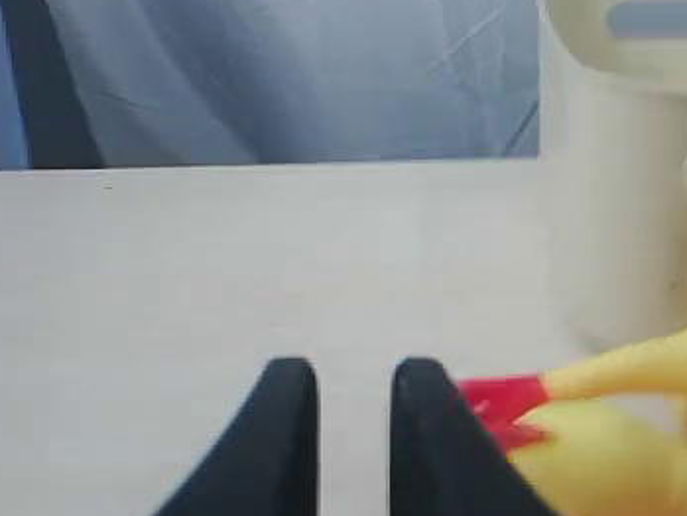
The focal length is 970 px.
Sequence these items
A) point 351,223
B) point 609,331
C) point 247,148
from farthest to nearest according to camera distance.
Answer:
point 247,148, point 351,223, point 609,331

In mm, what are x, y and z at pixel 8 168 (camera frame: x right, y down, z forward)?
(-365, -98, 1058)

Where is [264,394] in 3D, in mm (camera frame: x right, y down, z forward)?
(-8, 15, 106)

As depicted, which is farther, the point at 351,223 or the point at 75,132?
the point at 75,132

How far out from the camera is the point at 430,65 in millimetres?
825

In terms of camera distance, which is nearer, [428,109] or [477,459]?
[477,459]

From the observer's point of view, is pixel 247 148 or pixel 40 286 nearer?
pixel 40 286

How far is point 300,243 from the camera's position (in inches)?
23.75

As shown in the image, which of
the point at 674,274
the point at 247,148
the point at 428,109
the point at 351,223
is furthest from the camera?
the point at 247,148

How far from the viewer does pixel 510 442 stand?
326 mm

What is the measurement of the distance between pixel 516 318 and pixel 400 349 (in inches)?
2.72

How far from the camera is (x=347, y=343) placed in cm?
50.8

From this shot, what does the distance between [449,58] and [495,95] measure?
0.05 metres

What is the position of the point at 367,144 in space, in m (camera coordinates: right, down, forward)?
(0.022, -0.104, 0.886)

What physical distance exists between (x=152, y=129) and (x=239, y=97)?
117 millimetres

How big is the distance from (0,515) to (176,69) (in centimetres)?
58.4

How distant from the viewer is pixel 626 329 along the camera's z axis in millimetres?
474

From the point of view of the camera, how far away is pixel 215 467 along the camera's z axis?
0.09 m

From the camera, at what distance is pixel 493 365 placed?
490 millimetres

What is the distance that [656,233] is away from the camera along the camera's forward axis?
0.44 metres

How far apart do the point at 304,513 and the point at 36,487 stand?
0.35 meters

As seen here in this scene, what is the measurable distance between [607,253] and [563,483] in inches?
6.64

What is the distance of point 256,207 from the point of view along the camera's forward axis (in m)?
0.65
